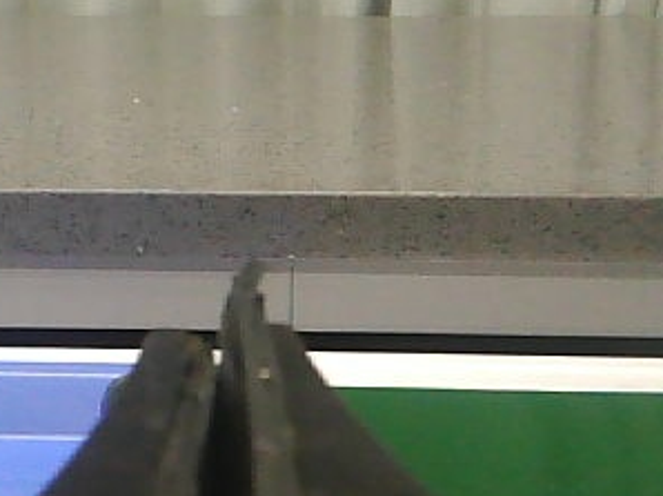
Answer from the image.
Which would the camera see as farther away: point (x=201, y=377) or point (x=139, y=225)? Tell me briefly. Point (x=139, y=225), by depth.
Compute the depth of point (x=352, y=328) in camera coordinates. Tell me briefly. Looks like 637 millimeters.
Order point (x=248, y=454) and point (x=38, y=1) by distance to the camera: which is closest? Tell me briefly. Point (x=248, y=454).
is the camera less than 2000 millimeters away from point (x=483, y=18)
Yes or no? Yes.
